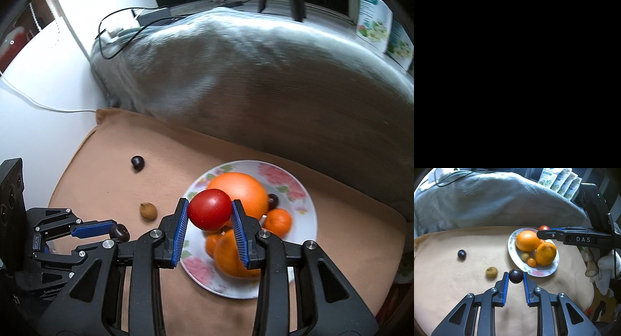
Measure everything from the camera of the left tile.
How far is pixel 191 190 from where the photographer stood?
21.3cm

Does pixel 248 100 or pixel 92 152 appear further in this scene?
pixel 92 152

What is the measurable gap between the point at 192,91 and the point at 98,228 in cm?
20.1

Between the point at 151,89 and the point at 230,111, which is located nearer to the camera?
the point at 230,111

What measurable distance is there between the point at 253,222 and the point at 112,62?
0.36m

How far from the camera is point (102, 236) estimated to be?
22.6cm

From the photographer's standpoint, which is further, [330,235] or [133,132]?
[133,132]

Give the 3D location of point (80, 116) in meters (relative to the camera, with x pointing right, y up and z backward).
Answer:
(-0.375, 0.137, -0.343)

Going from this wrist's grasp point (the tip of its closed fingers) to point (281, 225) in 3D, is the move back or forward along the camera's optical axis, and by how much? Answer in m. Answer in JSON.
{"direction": "forward", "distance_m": 0.028}

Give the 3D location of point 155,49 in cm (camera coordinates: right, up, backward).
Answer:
(-7.0, 15.0, -16.5)

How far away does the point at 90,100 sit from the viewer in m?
0.35

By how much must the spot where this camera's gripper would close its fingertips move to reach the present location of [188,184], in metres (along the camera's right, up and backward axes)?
(-0.032, 0.003, -0.121)

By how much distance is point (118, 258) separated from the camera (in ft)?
0.20

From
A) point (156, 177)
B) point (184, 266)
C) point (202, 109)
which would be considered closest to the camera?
point (184, 266)

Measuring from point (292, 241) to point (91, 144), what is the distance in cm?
52.0

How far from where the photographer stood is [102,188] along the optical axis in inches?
11.47

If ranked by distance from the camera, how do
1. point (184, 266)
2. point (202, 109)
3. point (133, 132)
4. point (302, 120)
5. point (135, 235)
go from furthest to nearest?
point (133, 132) > point (135, 235) > point (202, 109) > point (184, 266) > point (302, 120)

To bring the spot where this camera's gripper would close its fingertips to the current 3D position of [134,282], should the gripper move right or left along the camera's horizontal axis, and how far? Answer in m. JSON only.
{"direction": "left", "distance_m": 0.030}

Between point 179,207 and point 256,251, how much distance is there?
5.9cm

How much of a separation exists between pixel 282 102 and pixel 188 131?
19.9cm

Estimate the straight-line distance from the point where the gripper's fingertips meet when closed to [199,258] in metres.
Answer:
0.10

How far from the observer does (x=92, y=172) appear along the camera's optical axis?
320mm

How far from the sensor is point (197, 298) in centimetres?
16.0

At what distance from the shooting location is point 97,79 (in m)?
0.33

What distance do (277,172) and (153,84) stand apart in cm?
22.4

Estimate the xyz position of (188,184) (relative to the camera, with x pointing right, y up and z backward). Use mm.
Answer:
(-31, -34, -251)

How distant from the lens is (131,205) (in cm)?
25.6
